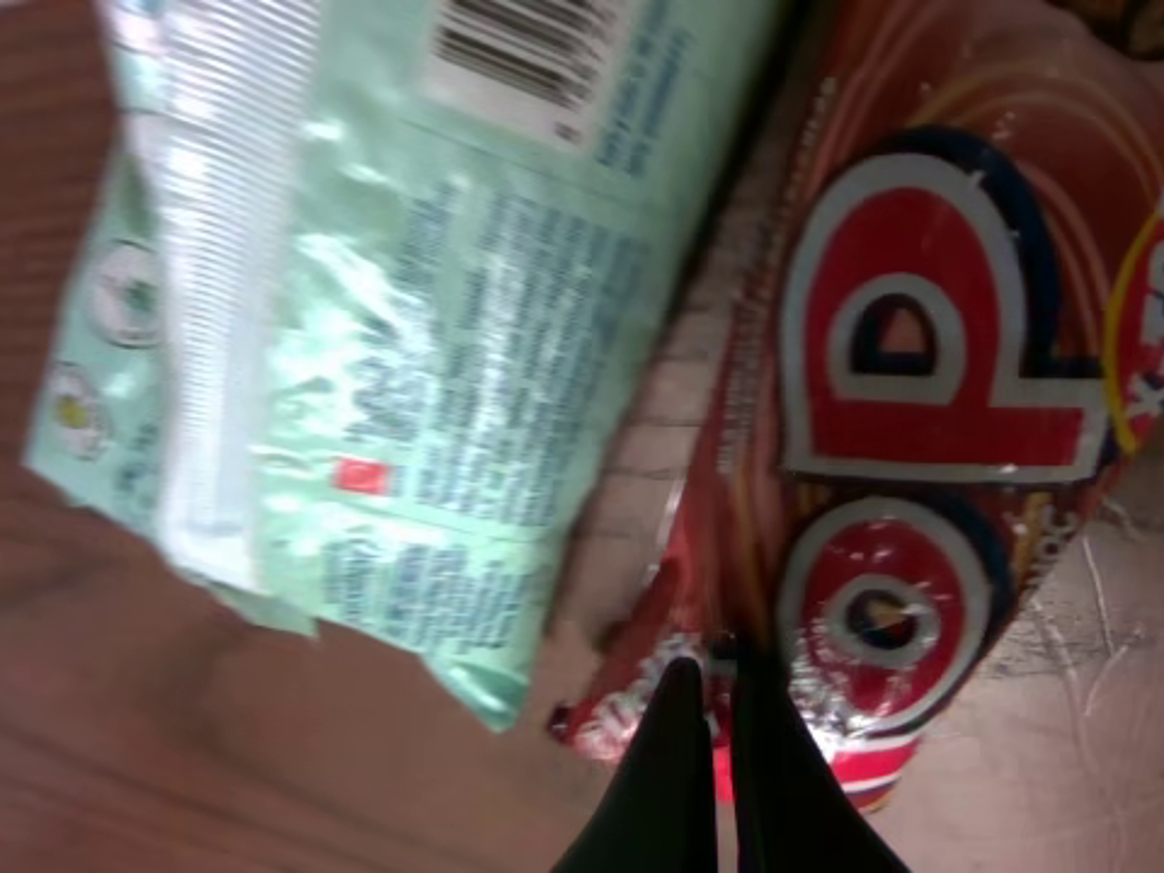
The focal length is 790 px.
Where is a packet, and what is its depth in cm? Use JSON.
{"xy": [1056, 168], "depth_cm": 6.4}
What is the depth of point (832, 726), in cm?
8.6
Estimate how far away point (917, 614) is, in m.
0.079
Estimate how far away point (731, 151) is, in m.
0.091
